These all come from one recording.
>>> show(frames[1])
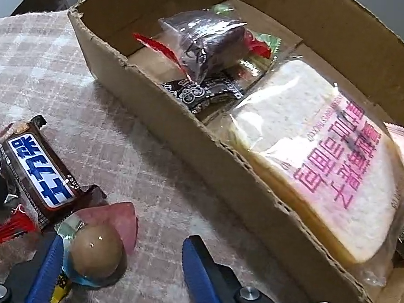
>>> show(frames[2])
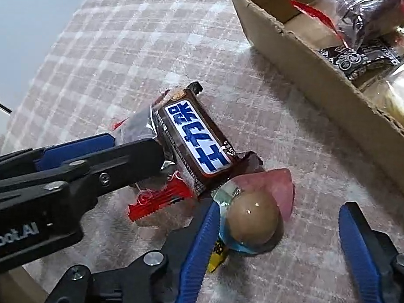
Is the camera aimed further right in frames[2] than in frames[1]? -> No.
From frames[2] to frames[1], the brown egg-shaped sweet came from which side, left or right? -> Right.
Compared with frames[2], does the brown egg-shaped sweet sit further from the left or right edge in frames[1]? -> Right.
